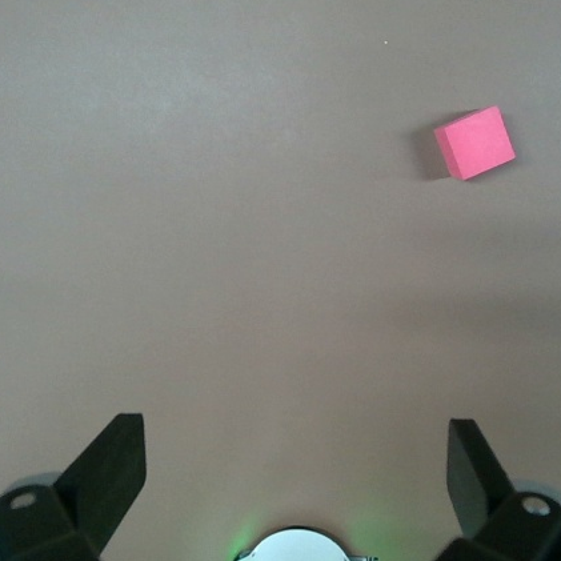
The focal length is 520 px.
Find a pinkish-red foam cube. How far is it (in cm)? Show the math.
Position in the image: (475, 143)
Edges: (465, 117), (485, 170)
Size in pixels = sqrt((485 - 465)**2 + (170 - 117)**2) = 57 px
Actual size ~ 6.0 cm
Distance from the camera = focal length * actual size / size in pixels = 520 * 6.0 / 57 = 54.7 cm
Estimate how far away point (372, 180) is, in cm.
60.9
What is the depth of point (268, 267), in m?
0.634
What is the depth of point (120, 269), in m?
0.640
